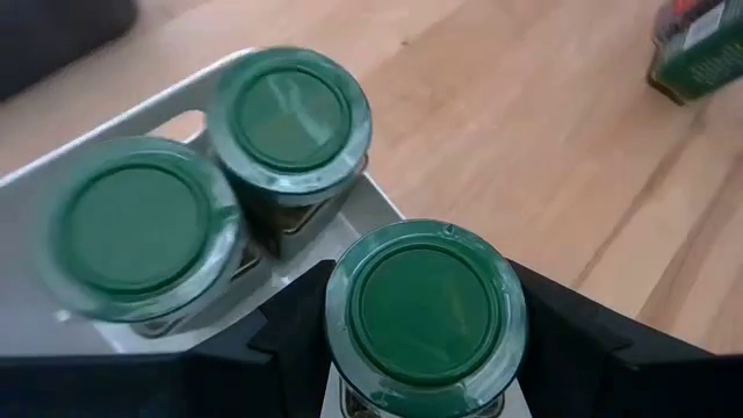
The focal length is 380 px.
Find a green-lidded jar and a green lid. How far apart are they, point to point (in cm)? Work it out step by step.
Green-lidded jar: pixel (426, 308), depth ≈ 8.0 cm
Green lid: pixel (137, 245), depth ≈ 8.5 cm
Difference in the image plane ≈ 6.6 cm
Depth difference = 8.5 − 8.0 = 0.5 cm
Straight-line distance = √(difference in the image plane² + depth difference²) = √(6.6² + 0.5²) = 6.6 cm
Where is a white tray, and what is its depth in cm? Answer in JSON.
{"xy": [40, 331], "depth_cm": 16.6}
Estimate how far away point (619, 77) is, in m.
0.296
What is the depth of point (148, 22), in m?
0.210
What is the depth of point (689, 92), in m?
0.286
